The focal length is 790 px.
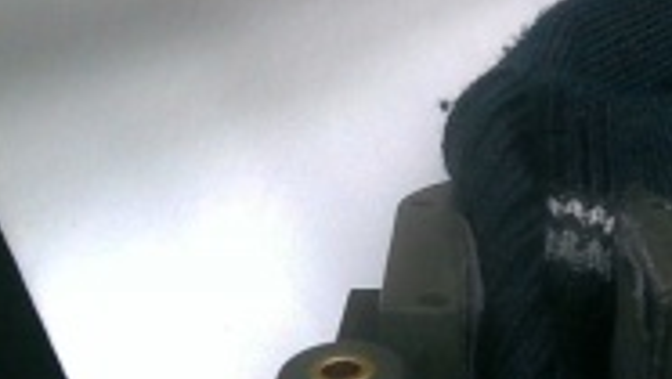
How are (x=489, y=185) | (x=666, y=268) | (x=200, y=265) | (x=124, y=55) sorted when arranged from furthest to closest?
(x=124, y=55) > (x=200, y=265) > (x=489, y=185) > (x=666, y=268)

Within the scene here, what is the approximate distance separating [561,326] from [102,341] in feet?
0.247

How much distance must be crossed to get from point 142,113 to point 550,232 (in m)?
0.092

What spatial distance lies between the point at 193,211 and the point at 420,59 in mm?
55

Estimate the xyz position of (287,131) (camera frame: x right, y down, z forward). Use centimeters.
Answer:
(-0.9, -1.1, 15.2)

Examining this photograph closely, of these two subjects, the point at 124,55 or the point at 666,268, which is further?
the point at 124,55

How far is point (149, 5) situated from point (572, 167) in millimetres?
109

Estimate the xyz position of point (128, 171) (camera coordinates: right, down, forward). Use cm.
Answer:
(-3.6, -0.3, 14.8)

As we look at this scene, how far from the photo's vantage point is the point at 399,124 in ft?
0.500

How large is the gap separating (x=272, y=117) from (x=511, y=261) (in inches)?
3.04

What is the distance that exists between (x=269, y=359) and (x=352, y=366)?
58 millimetres

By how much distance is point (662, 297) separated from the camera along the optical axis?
0.069 m

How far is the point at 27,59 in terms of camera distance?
16.4 centimetres

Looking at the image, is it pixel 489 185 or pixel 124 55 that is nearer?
pixel 489 185

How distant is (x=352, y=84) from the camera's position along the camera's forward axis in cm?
15.9

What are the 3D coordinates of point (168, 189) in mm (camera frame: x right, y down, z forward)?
(-29, 0, 145)

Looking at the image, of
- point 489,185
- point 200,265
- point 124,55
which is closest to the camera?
point 489,185

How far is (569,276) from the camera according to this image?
0.088 metres

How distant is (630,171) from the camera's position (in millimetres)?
96

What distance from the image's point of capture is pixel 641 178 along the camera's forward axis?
0.095 m

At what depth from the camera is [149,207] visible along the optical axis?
0.143 meters

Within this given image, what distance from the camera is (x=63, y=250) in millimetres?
139
